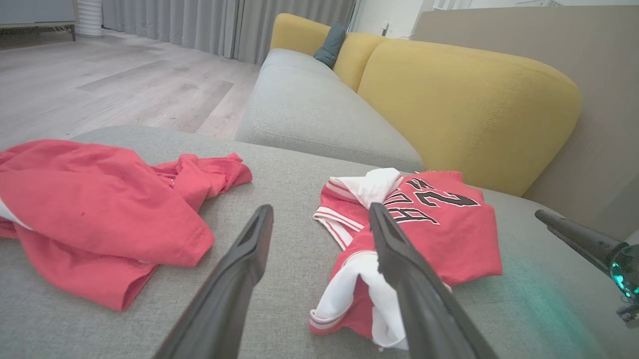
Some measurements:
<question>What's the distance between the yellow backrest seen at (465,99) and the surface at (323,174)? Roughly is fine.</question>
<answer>557 millimetres</answer>
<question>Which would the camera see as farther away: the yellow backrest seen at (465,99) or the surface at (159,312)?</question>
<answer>The yellow backrest seen at (465,99)</answer>
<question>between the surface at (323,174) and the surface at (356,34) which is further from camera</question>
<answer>The surface at (356,34)</answer>
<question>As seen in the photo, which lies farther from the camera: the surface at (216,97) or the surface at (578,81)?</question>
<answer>The surface at (216,97)</answer>
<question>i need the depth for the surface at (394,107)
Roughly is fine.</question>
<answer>1073 millimetres</answer>
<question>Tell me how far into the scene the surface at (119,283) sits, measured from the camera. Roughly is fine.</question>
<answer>165 millimetres</answer>
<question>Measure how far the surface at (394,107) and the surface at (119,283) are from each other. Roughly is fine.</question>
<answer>1113 millimetres</answer>
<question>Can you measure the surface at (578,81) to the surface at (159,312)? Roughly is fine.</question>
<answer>1113 millimetres</answer>
